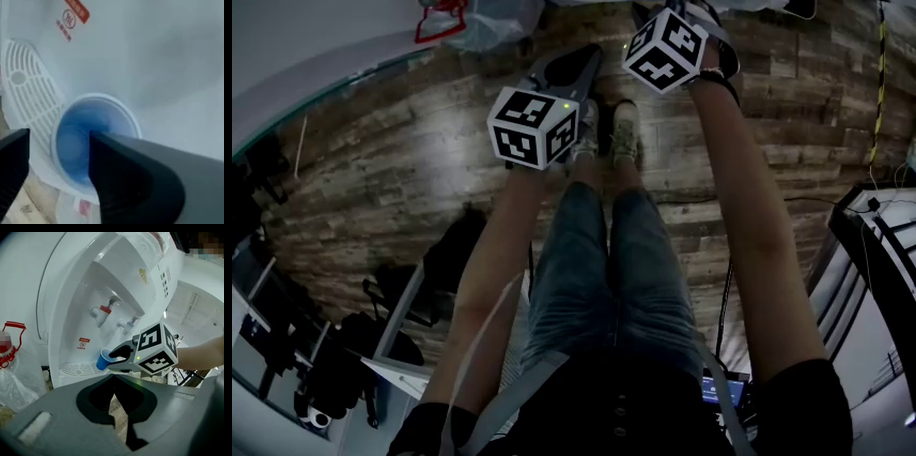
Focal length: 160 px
<question>Estimate how far from the lens the drip tray @ (28, 79) is. I need it in cm.</question>
<answer>17.6</answer>
<question>Could you tell me how far apart the drip tray @ (28, 79) and the point at (111, 129) really are, in cm?</question>
<answer>12.0</answer>
<question>If I'm looking through this camera, how far away is the point at (90, 73), in cm?</question>
<answer>14.3</answer>
<question>the point at (133, 3) vs the point at (166, 85), which is further away</question>
<answer>point at (166, 85)</answer>
<question>Estimate the distance from the camera to the point at (9, 39). I need it in cm.</question>
<answer>17.3</answer>
<question>Work out how far the point at (14, 33) is from the camera's viewpoint. I need it in cm.</question>
<answer>16.8</answer>
